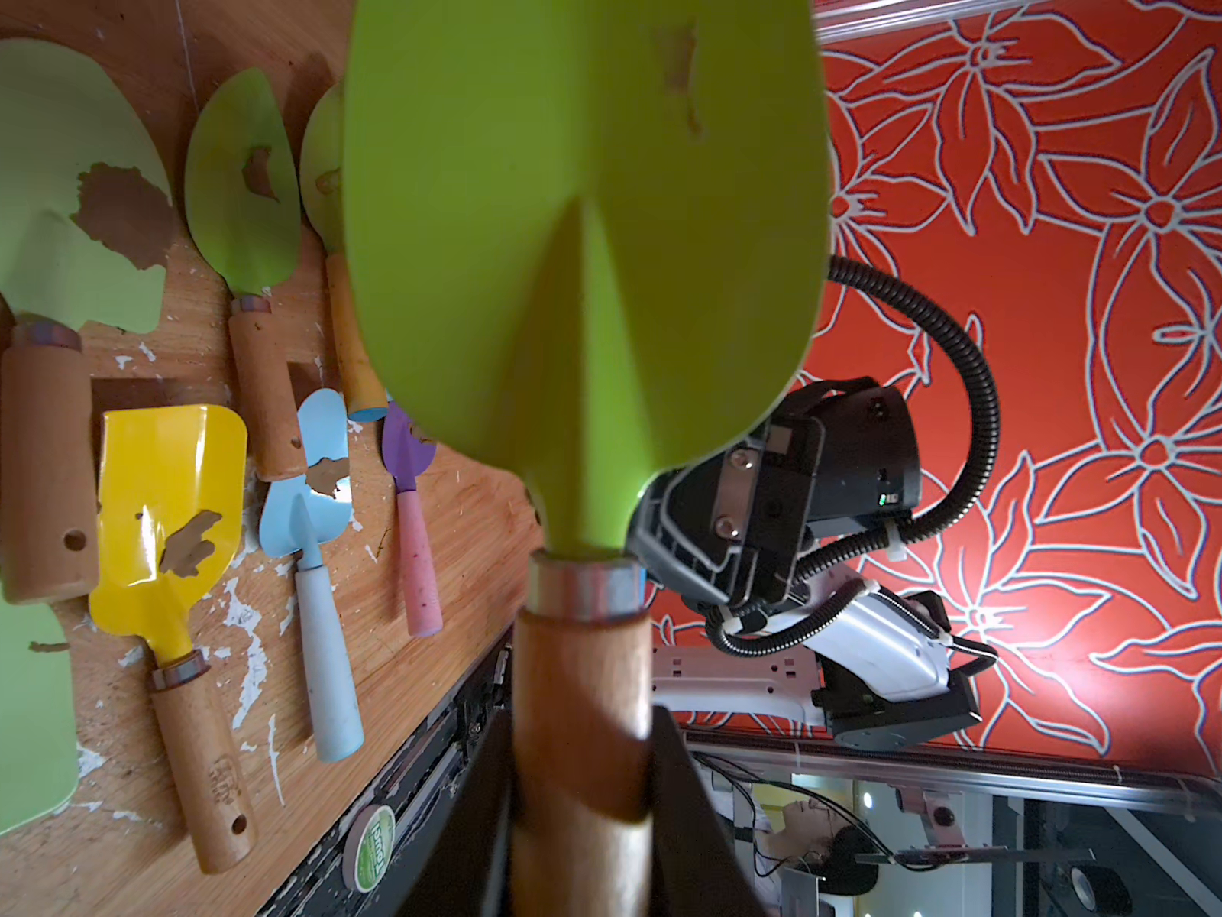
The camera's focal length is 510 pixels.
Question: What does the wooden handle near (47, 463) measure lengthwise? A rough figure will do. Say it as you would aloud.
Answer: eight centimetres

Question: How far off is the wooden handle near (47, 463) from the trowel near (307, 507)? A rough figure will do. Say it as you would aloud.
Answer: fourteen centimetres

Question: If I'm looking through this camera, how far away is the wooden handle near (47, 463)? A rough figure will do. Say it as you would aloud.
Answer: seventeen centimetres

